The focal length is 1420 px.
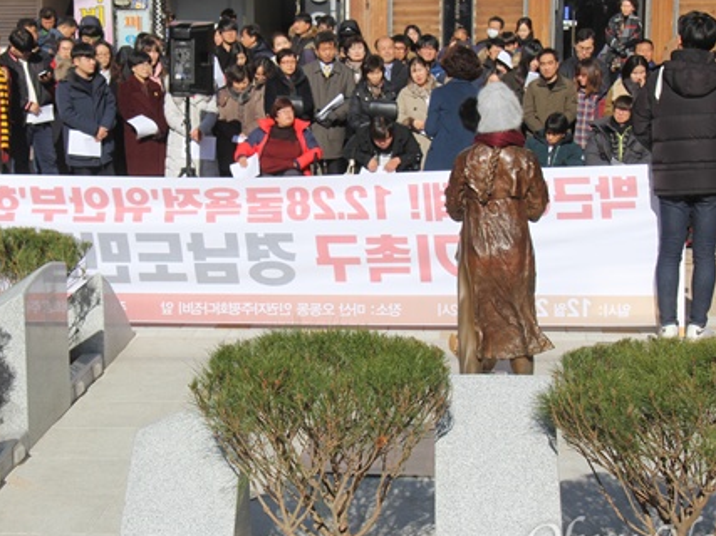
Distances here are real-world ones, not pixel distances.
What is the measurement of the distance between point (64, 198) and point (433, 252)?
2931 mm

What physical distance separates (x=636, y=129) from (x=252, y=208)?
2.91 m

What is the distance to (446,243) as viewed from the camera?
1066 cm

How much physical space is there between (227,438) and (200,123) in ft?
25.9

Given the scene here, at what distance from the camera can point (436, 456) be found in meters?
5.77

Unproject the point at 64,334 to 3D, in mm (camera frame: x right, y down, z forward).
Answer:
(-1832, 414, 8801)

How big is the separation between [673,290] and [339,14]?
38.4 feet

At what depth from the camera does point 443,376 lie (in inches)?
224

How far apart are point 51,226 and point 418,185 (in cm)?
290

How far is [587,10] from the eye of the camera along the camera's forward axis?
67.9 feet

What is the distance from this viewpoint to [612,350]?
5.87 meters

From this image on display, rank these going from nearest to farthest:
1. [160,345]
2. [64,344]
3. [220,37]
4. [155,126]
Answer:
[64,344] < [160,345] < [155,126] < [220,37]

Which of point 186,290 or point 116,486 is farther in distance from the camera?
point 186,290

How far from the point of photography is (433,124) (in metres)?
11.2

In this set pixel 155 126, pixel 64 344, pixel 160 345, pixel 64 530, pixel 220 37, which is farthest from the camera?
pixel 220 37

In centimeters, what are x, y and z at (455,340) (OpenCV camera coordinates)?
(66, 49, 963)

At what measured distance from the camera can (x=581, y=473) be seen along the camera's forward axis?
7547 mm

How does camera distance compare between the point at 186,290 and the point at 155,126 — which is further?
the point at 155,126

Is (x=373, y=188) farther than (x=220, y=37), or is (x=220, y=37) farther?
(x=220, y=37)

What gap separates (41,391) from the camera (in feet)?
27.6

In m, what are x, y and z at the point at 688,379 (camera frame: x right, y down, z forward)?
(1.23, 0.41, 5.32)

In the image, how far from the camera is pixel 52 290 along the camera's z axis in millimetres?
8525

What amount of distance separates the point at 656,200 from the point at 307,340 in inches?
206
